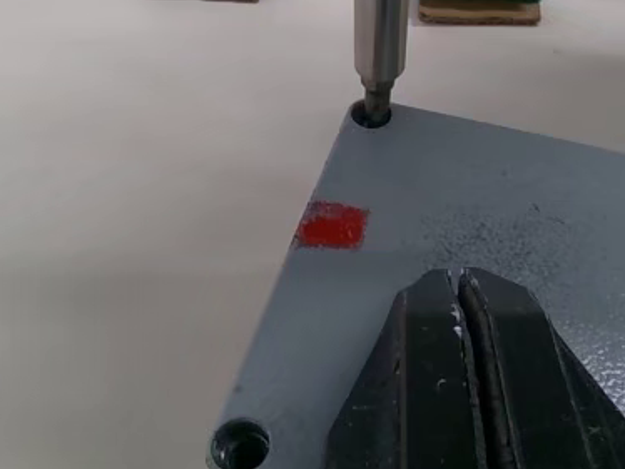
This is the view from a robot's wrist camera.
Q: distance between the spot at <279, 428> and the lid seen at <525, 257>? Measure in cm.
4.9
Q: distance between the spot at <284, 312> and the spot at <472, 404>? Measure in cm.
4.3
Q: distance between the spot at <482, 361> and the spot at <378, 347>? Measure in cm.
1.3
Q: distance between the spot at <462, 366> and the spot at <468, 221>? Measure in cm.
4.7
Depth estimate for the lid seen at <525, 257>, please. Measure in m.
0.107
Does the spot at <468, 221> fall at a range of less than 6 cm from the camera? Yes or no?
no
